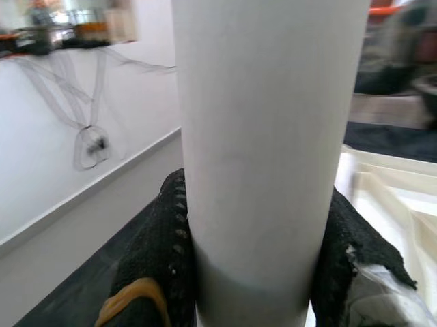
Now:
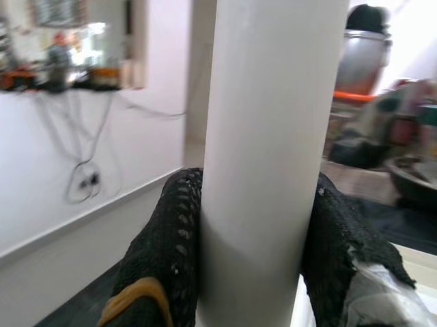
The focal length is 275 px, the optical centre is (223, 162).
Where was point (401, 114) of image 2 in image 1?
[430, 25]
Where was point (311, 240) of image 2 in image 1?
on the gripper
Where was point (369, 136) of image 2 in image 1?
[392, 57]
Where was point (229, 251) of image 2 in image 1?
moved
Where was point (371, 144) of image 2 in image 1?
[394, 67]
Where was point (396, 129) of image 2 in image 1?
[423, 44]
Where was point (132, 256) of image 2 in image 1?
on the gripper
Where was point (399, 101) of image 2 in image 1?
[427, 9]
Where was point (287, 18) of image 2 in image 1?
out of view
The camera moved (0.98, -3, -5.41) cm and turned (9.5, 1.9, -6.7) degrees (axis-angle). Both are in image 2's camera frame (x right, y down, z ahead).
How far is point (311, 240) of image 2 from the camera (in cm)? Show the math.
In image 1: it moves with the camera, so can't triangulate
Depth ≈ 7.2 cm
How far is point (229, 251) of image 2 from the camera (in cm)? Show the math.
In image 1: it moved, so can't triangulate
Depth ≈ 6.8 cm
